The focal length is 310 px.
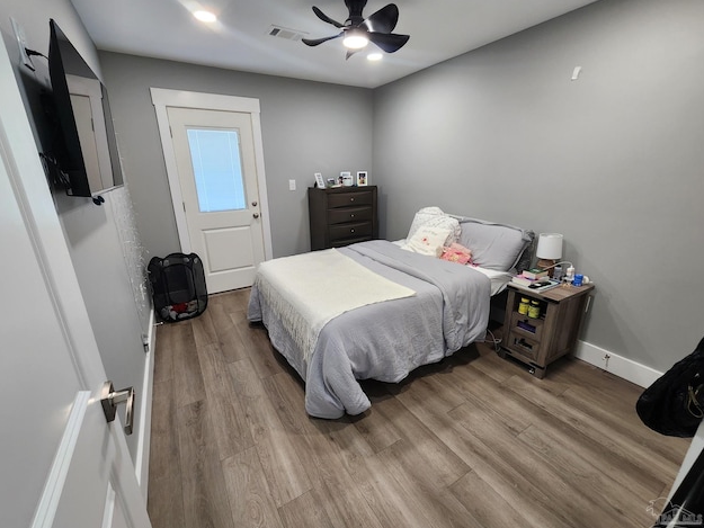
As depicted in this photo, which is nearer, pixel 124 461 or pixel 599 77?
pixel 124 461

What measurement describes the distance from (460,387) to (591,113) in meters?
2.11

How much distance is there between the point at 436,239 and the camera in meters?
2.97

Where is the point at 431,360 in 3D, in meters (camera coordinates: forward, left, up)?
(2.17, -0.56, -0.67)

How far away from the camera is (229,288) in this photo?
12.6 feet

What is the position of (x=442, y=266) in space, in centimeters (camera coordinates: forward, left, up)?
(256, -74, -2)

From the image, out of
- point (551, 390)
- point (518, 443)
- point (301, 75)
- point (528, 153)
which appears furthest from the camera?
point (301, 75)

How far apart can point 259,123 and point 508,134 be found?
260 centimetres

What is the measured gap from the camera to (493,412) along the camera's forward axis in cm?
191

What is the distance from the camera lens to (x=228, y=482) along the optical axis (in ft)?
4.90

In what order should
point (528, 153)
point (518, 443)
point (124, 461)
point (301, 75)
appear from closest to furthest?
point (124, 461) < point (518, 443) < point (528, 153) < point (301, 75)

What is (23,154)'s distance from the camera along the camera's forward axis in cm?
53

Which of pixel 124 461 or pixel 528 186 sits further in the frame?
pixel 528 186

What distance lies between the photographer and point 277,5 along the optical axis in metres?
2.05

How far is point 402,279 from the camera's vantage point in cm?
234

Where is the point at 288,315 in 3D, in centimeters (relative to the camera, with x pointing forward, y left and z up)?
(214, 43, -36)

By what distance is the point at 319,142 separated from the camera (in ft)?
13.1

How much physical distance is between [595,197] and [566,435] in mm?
1611

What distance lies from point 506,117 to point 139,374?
11.0ft

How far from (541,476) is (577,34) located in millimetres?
2787

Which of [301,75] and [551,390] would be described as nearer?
[551,390]

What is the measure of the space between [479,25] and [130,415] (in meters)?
3.12

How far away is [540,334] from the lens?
2.19 metres
